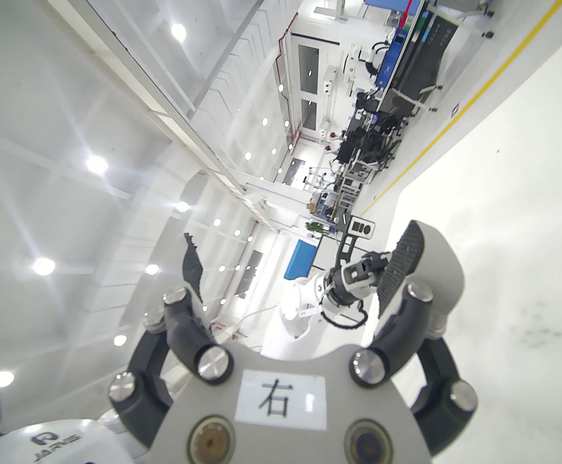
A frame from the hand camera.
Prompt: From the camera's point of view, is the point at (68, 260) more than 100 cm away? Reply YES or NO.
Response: YES

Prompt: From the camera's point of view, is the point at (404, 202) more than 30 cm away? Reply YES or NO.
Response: YES

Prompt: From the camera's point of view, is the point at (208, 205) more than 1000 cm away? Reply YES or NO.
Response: NO

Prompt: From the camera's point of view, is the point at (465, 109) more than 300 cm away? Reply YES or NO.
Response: NO

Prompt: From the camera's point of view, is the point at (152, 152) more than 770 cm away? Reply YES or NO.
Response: NO

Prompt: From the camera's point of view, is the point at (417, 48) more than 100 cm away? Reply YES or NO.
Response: YES

